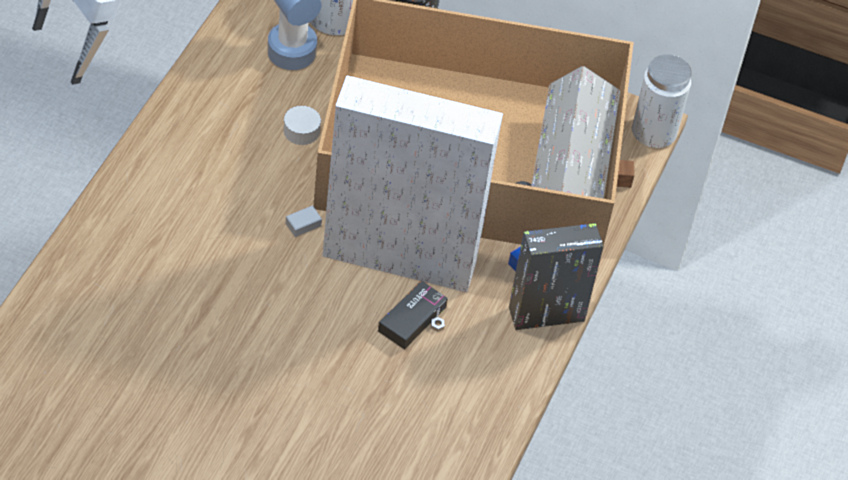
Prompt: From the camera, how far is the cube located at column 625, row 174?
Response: 3.09 m or so.

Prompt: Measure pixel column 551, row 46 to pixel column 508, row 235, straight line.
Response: About 0.30 m.

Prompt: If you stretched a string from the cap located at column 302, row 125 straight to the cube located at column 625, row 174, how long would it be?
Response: It comes to 0.46 m.

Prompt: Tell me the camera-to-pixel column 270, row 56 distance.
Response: I'd say 3.19 m.

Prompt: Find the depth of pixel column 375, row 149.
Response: Somewhere near 2.79 m.

